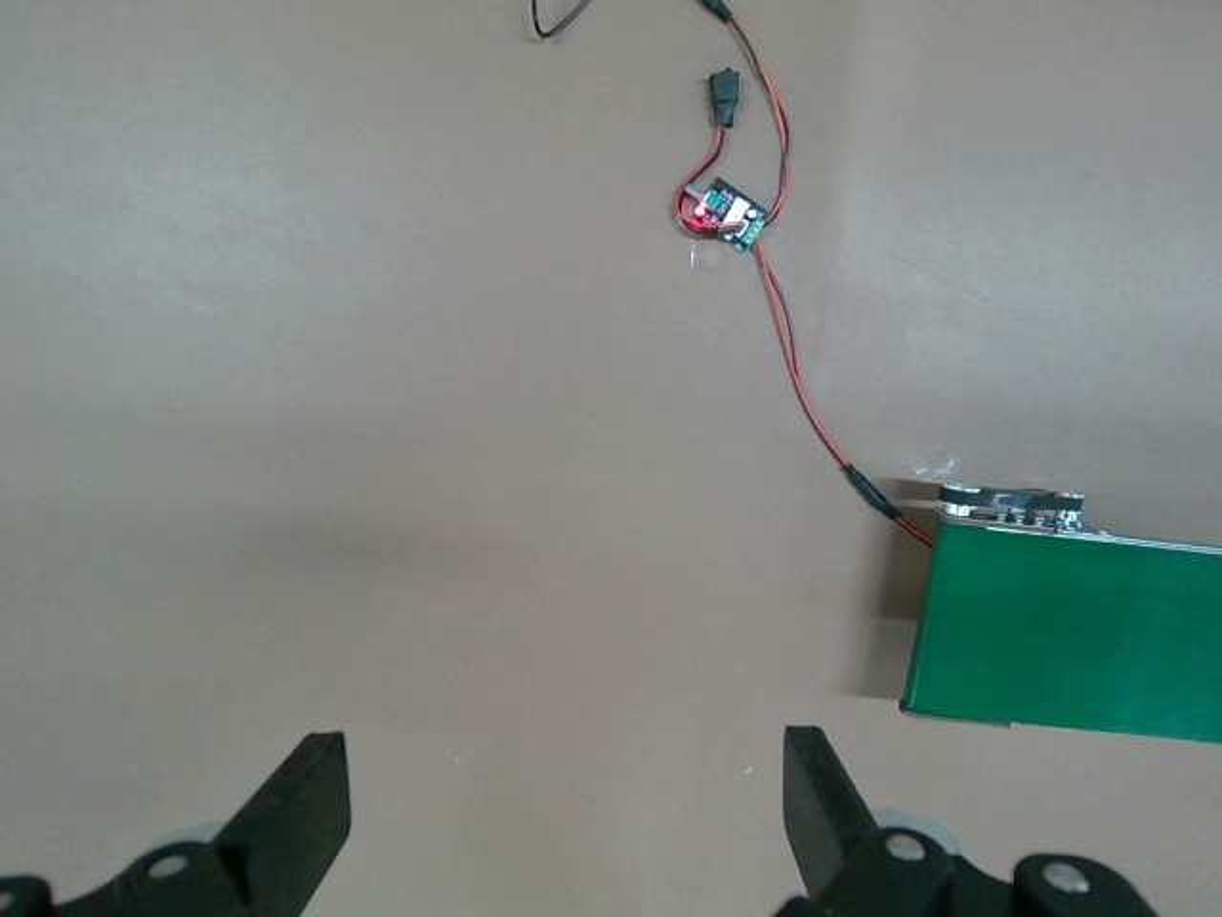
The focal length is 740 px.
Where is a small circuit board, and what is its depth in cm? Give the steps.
Location: (728, 211)
Edge pixels: (701, 195), (758, 234)
Apparent size = sqrt((758 - 701)**2 + (234 - 195)**2) = 69 px
Physical size ~ 5.2 cm
Depth = focal length * physical size / apparent size = 740 * 5.2 / 69 = 55.8 cm
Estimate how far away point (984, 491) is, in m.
0.536
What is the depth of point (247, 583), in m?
0.608
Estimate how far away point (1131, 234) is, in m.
0.568
